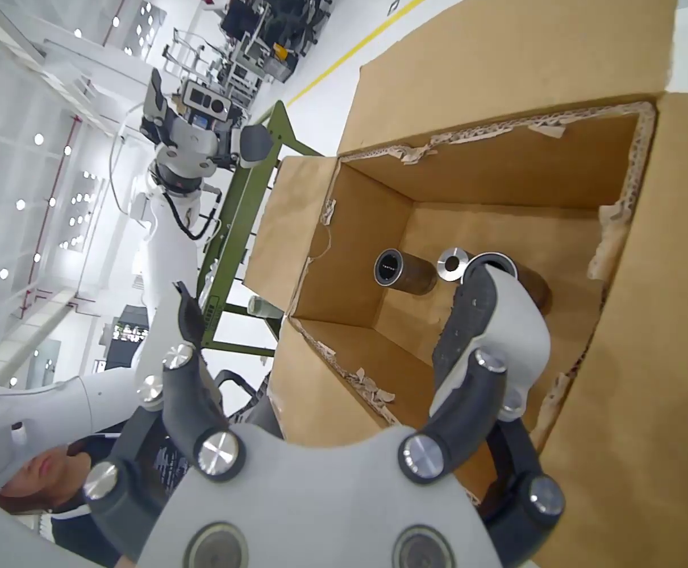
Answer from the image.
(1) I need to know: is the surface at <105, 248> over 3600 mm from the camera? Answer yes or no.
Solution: yes
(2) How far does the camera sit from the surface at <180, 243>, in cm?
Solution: 40.5 cm
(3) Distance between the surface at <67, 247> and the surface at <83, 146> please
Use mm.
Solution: 2046 mm
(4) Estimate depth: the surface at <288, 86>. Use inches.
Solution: 140.8 in
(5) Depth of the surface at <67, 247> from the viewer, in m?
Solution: 4.835 m
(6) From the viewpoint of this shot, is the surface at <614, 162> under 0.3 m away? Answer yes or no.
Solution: yes
